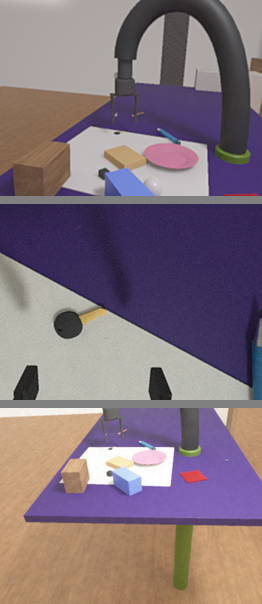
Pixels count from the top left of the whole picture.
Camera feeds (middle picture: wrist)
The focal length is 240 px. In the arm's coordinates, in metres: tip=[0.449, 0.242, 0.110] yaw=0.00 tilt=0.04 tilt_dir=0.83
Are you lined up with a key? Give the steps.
Key: at (75, 322)
Where the gripper would land: (94, 343)
Offset right in the image: about -0.014 m
Offset up in the image: about 0.018 m
Image right, in the arm's axes = (cos(yaw), sin(yaw)) = (cos(0.00), sin(0.00)) = (1.000, 0.000)
Image up, in the arm's axes = (-sin(yaw), cos(yaw)) = (0.000, 1.000)
Move = offset right * image right + offset up * image up = -0.014 * (1.000, 0.000) + 0.018 * (0.000, 1.000) = (-0.014, 0.018) m
Goal = tip + move = (0.449, 0.242) + (-0.014, 0.018) = (0.435, 0.260) m
Distance to move = sqrt((-0.014)^2 + 0.018^2) = 0.023 m
Lined up (within 0.02 m)? 0.023 >= 0.02, so no
